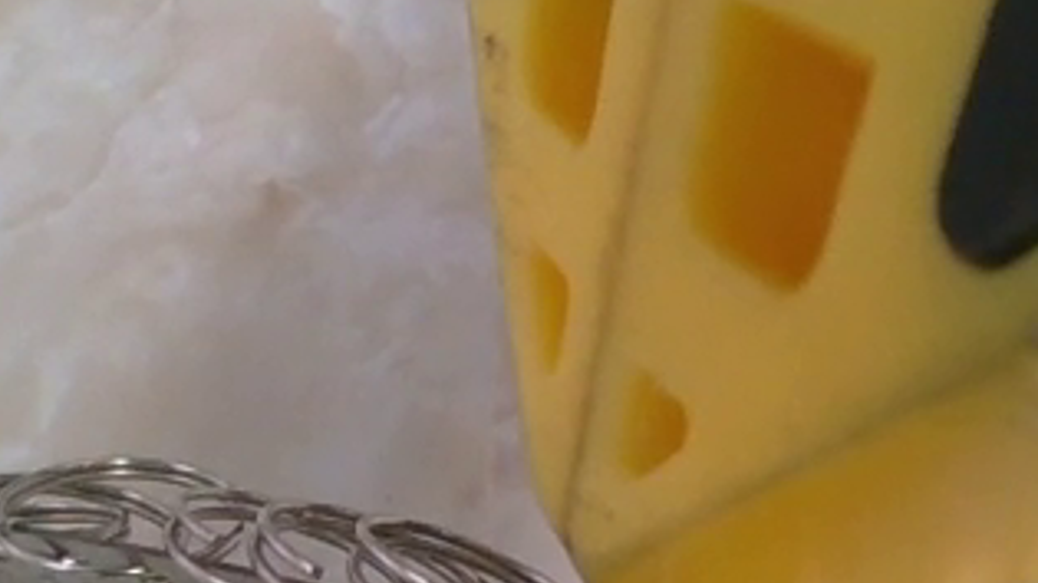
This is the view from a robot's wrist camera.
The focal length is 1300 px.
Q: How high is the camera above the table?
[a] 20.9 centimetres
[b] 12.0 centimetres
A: [a]
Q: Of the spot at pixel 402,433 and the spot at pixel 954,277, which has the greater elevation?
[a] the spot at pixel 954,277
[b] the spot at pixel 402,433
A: [a]
